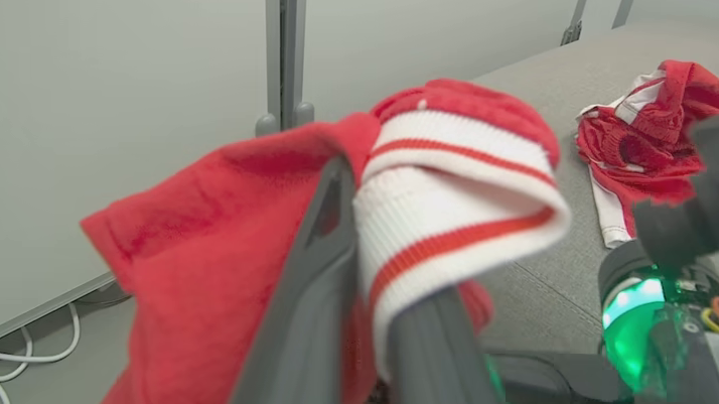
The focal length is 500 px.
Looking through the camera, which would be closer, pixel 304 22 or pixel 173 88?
pixel 173 88

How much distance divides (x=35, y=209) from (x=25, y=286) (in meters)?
0.115

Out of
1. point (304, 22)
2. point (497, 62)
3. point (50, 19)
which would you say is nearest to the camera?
point (50, 19)

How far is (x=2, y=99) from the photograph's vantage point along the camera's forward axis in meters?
0.522

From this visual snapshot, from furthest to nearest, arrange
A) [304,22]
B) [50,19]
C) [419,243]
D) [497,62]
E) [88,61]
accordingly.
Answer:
[497,62] > [304,22] > [88,61] > [50,19] > [419,243]

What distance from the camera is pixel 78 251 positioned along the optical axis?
2.238 ft

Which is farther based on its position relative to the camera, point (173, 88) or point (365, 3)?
point (365, 3)

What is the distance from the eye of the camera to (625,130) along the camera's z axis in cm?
45.0

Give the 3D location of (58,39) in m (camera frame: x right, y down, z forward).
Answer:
(-0.330, -0.177, 0.528)

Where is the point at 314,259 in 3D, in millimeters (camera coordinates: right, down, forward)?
(-7, 8, 75)

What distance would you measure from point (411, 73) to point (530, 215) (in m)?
0.982

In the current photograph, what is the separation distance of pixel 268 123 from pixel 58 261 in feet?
1.133

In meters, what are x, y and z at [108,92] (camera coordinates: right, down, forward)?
(-0.308, -0.135, 0.599)

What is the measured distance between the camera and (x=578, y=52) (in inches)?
32.30

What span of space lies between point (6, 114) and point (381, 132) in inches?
23.38

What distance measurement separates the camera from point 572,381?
13.9 centimetres

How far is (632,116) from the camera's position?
43.8cm

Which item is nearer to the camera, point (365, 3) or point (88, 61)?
point (88, 61)

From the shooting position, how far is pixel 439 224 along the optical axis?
0.240 ft

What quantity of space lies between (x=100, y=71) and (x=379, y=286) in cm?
61.7

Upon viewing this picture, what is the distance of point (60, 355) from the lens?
720 mm

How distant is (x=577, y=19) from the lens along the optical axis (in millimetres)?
1432
